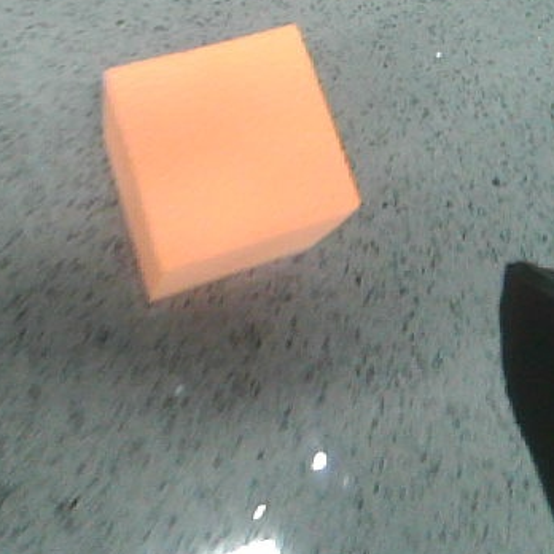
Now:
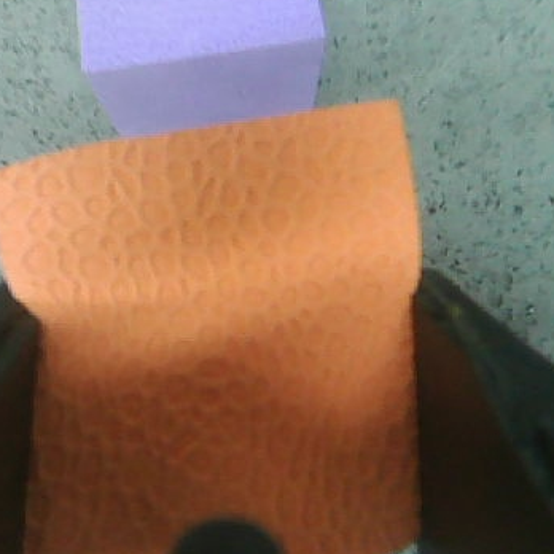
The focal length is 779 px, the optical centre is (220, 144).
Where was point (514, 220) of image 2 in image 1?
out of view
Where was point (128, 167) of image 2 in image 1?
moved
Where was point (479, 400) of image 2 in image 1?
on the gripper
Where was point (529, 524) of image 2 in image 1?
on the gripper
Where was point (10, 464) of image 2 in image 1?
on the gripper
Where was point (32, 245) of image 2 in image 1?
moved
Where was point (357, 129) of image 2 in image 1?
moved
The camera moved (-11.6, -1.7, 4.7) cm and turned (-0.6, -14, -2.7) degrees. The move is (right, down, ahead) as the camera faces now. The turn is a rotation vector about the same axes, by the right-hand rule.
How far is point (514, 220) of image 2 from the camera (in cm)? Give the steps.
In image 1: out of view, so can't triangulate
Depth by eye ≈ 23.6 cm
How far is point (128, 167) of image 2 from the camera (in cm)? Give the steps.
In image 1: it moved, so can't triangulate
Depth by eye ≈ 10.3 cm
